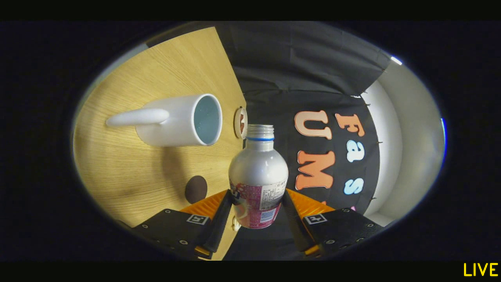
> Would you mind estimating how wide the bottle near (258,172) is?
around 5.8 centimeters
